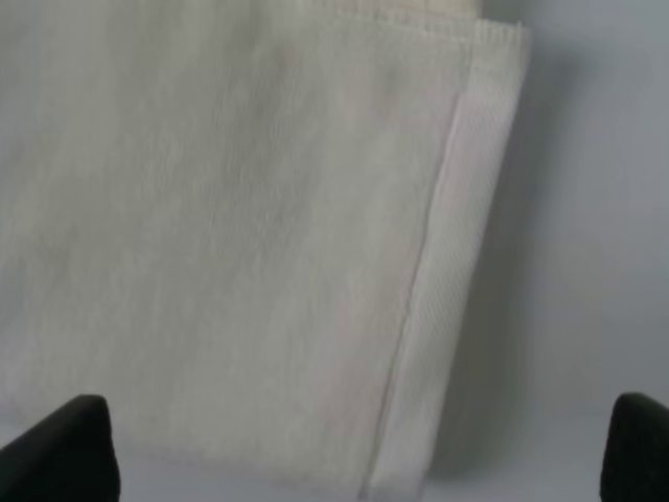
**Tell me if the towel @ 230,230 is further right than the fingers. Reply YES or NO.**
NO

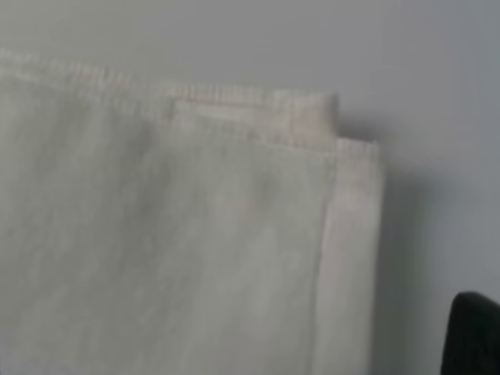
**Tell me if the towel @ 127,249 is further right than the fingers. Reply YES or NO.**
NO

